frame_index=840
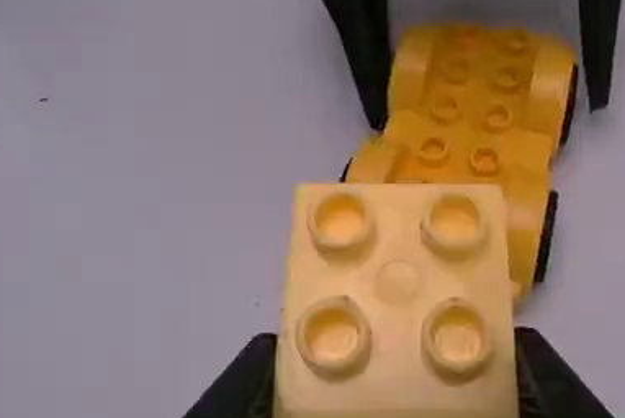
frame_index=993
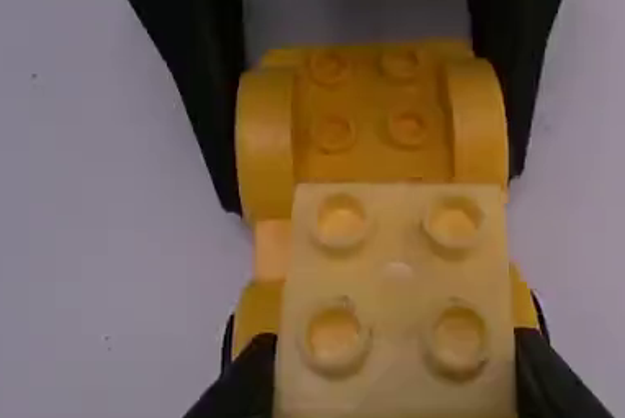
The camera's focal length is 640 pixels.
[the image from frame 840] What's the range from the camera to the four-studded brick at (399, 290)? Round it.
4 inches
